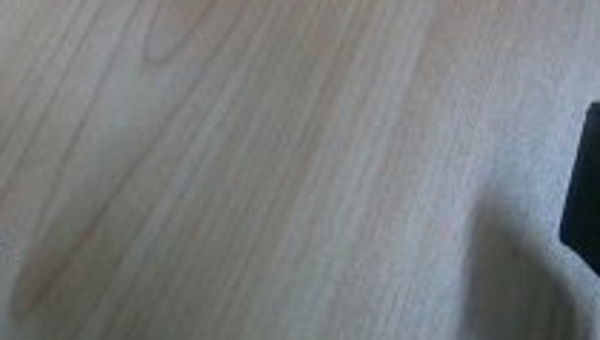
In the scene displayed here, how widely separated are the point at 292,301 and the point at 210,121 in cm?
3.5

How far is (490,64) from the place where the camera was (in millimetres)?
121

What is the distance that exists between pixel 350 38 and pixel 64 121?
57 mm

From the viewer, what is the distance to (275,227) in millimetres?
108

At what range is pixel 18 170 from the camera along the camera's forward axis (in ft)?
0.356

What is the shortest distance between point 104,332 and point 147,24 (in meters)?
0.059

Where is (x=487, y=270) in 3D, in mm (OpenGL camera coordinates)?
(30, -16, -108)

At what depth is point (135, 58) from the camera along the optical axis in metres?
0.117

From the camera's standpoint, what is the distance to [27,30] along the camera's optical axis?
118 millimetres

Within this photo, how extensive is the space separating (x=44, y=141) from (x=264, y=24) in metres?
0.048

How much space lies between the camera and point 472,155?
0.377 feet

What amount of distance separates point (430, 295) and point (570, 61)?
0.174 feet

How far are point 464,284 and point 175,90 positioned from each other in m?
0.060

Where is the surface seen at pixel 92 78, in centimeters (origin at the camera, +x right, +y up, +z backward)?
(-4.0, 1.8, -11.5)

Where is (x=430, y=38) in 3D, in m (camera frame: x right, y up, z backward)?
(0.025, 0.026, -0.122)

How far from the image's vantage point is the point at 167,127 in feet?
0.371

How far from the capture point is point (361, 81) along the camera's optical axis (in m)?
0.119

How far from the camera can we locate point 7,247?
104mm
